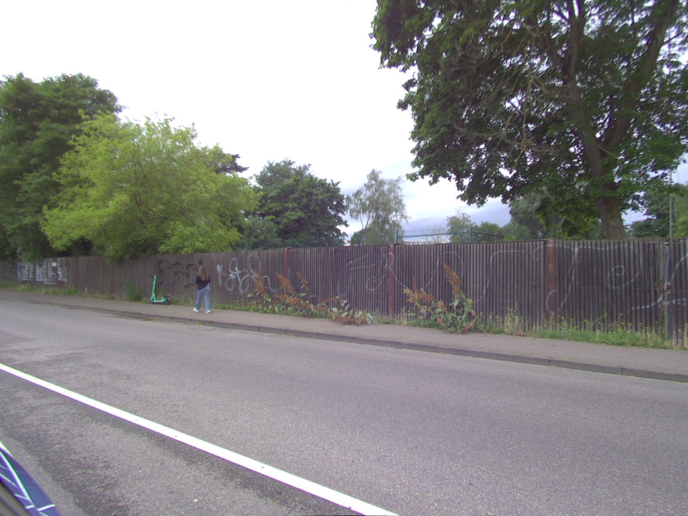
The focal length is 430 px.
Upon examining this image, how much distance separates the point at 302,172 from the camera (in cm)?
7113

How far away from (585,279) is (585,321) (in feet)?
2.73

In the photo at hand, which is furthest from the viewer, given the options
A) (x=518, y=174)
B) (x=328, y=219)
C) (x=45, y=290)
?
(x=328, y=219)

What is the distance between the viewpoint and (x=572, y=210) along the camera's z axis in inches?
757

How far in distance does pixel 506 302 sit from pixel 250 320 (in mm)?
6908

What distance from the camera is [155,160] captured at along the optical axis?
59.5 feet

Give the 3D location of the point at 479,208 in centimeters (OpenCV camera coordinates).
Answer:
(628, -221, 1975)

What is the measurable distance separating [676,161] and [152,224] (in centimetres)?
1887

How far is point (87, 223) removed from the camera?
1848cm

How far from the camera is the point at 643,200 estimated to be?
17078mm

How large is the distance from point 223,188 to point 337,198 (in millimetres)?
49867

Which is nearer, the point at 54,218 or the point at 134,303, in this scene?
the point at 134,303

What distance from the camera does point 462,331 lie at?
9.57m

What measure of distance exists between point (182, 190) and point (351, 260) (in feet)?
35.9

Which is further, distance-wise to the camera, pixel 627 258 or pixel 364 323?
pixel 364 323

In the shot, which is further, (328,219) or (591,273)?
(328,219)

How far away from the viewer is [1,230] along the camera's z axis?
930 inches

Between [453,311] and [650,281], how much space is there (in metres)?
4.04

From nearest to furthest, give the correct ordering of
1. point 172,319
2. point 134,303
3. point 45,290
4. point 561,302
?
point 561,302, point 172,319, point 134,303, point 45,290

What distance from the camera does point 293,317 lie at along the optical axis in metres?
13.0

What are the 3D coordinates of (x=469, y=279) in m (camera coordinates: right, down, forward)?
(3.03, 0.50, 10.28)

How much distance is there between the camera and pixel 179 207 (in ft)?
58.9

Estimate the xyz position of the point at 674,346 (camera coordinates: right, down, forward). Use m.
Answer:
(5.96, 1.55, 7.64)
